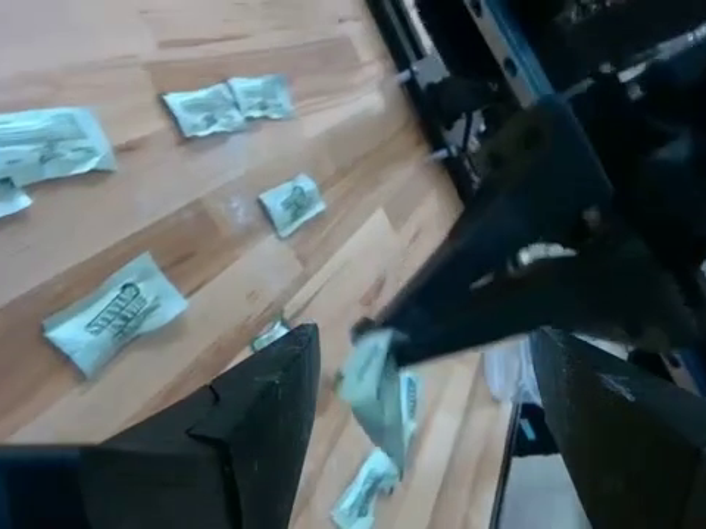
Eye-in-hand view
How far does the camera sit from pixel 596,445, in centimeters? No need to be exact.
About 8cm.

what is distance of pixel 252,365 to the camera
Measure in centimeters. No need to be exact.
About 9cm from the camera.

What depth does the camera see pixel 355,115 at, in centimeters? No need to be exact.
It's 47cm away.

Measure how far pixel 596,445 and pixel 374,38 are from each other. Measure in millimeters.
The distance is about 561mm.

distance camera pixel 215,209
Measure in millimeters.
300mm, roughly.

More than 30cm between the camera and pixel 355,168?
yes

